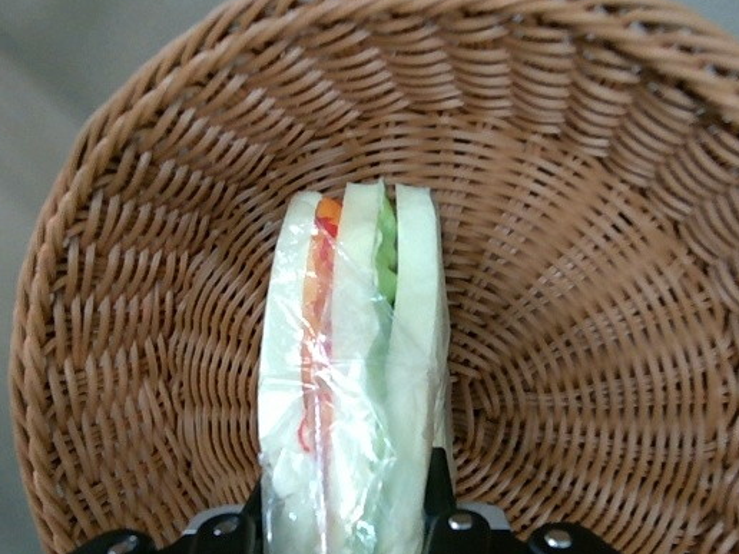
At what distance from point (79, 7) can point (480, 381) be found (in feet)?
0.757

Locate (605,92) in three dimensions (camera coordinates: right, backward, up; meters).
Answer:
(0.070, -0.160, 0.055)

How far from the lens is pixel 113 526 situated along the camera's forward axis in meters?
0.223

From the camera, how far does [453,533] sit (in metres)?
0.103

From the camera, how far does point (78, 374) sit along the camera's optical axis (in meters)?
0.216

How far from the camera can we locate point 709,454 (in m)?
0.192

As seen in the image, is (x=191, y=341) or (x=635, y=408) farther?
(x=191, y=341)

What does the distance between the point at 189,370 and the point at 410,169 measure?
125 millimetres

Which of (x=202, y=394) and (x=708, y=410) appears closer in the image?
(x=708, y=410)

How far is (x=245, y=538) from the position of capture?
0.105m

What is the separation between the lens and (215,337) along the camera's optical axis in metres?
0.234

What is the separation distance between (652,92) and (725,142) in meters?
0.024

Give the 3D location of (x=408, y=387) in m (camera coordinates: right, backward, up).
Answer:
(0.010, -0.142, -0.028)

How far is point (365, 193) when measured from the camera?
0.565 feet

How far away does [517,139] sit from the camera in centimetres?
19.5

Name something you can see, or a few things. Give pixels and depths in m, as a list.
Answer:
- basket [619,279]: 0.195 m
- wrapped sandwich [355,394]: 0.138 m

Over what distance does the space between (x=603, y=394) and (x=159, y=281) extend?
7.03 inches

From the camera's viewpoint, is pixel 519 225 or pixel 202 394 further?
pixel 202 394
